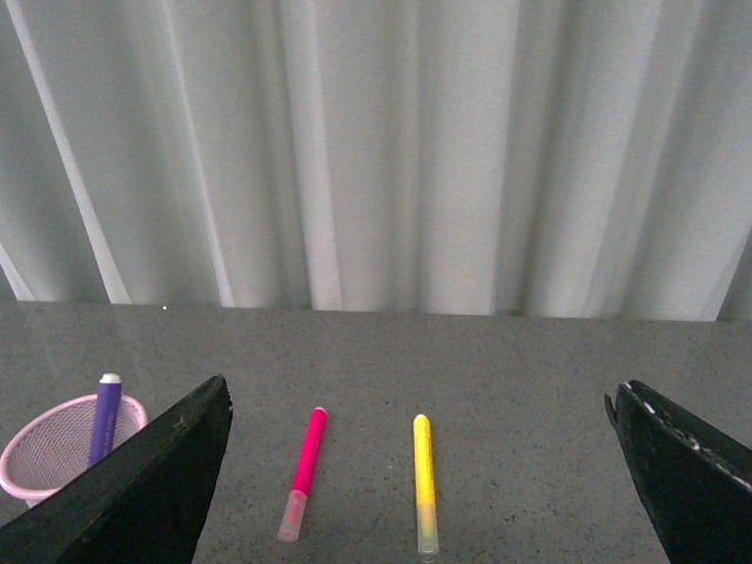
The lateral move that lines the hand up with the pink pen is 74mm left.
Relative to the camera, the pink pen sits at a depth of 413mm.
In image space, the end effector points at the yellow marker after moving down.
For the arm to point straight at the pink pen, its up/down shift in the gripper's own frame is 275mm down.
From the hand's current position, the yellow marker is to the right.
